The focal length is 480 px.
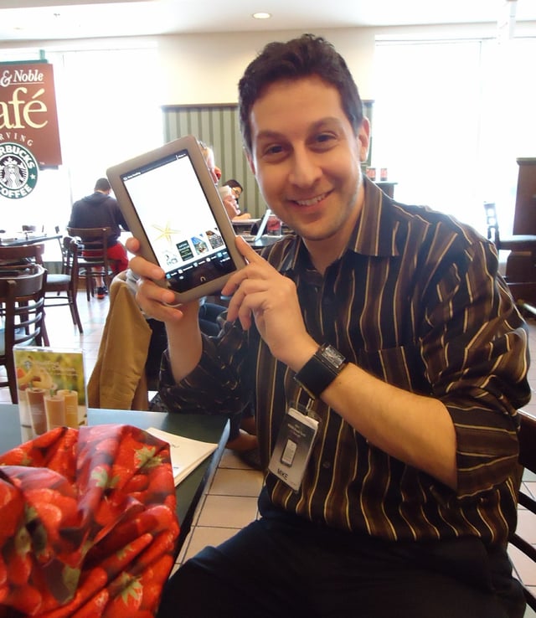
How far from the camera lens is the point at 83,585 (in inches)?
19.5

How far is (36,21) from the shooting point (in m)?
6.14

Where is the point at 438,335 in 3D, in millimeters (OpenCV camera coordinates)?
(290, 45, 811)

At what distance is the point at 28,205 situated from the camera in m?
7.27

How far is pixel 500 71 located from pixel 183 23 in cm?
423

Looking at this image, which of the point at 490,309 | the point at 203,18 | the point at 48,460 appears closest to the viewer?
the point at 48,460

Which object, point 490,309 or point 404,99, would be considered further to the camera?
point 404,99

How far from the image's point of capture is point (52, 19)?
6074mm

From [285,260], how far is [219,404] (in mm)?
360

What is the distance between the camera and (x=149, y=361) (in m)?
2.22

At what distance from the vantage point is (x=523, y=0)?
566cm

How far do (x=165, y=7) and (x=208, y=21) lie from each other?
66 cm

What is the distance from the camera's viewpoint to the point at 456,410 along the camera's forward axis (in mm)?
732

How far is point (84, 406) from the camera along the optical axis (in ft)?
2.87

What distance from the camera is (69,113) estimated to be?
7.11 metres

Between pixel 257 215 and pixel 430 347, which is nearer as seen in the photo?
pixel 430 347

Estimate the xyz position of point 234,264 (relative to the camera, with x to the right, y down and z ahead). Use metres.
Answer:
(-0.06, -0.08, 0.89)

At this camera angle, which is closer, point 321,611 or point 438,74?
point 321,611

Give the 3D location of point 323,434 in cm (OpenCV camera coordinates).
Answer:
(10, 24, 90)

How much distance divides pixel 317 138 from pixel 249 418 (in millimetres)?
1820

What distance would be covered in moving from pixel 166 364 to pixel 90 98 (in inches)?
282

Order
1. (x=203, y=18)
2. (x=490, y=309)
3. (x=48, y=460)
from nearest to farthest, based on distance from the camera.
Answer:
(x=48, y=460) → (x=490, y=309) → (x=203, y=18)

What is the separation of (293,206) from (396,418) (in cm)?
45
